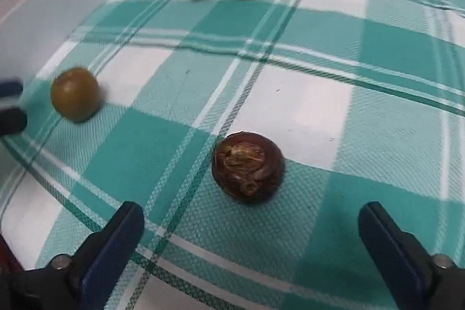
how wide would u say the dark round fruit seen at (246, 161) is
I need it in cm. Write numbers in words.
Four centimetres

